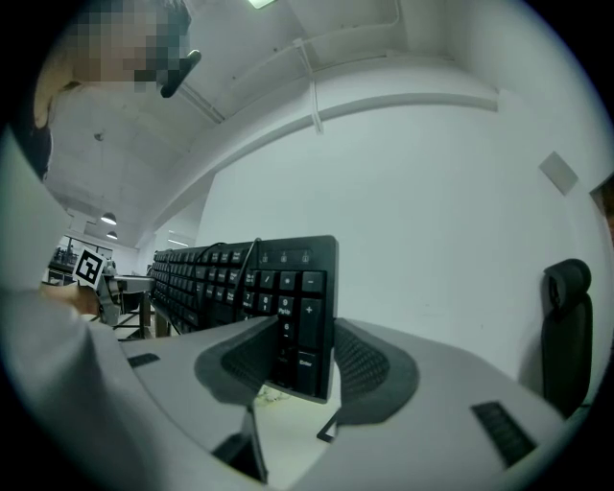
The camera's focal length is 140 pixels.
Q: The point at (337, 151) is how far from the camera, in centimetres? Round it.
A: 64 cm
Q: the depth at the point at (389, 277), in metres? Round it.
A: 0.42 m
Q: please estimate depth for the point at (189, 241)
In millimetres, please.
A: 3729 mm
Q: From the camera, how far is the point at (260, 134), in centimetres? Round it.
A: 91 cm
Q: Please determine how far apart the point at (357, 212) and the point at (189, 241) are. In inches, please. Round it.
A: 198 in
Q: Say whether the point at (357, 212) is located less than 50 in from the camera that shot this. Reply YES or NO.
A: YES
